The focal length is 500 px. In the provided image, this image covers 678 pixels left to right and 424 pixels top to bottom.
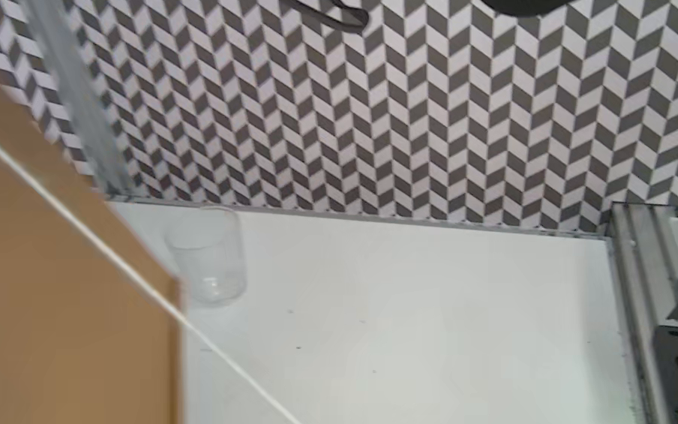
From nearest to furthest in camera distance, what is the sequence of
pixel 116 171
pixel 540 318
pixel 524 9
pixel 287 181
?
pixel 524 9
pixel 540 318
pixel 287 181
pixel 116 171

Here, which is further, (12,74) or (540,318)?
(12,74)

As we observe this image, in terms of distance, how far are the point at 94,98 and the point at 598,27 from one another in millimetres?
640

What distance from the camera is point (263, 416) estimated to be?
1.371ft

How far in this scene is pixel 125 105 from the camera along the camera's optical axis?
2.374ft

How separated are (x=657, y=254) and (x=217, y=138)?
55.5 cm

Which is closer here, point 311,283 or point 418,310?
point 418,310

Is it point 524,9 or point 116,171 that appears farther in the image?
point 116,171

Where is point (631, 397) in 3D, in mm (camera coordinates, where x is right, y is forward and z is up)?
(243, 390, -144)

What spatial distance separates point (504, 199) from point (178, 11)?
17.77 inches

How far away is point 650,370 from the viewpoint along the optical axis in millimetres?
393

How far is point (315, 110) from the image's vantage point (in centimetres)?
64.5

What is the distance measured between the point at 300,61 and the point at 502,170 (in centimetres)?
27.4

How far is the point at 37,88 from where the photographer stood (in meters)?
0.686

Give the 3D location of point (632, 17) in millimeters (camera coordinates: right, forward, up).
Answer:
(296, 487, 182)

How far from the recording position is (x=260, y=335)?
19.21 inches

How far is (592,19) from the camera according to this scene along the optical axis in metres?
0.499

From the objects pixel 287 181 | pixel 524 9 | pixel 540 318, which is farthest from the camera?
pixel 287 181

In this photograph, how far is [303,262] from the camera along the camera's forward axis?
0.570 meters

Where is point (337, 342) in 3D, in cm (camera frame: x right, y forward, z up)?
(0.1, 47.1, -11.7)

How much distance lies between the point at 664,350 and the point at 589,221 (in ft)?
0.786

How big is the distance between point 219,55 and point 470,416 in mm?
487

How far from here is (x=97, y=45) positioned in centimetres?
68.6
